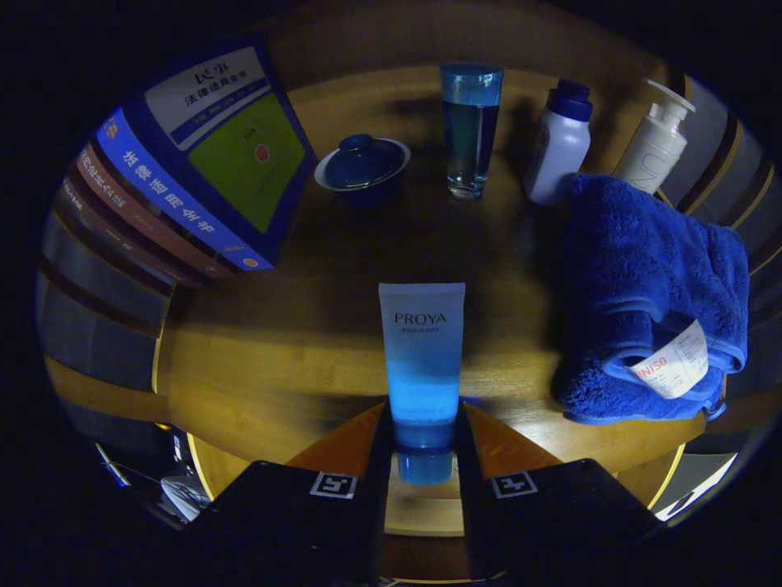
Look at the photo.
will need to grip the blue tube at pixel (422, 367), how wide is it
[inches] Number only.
1.2
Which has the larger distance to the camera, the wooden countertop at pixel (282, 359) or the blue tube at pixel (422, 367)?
wooden countertop
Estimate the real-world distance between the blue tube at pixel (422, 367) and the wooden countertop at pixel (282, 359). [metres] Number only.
0.114
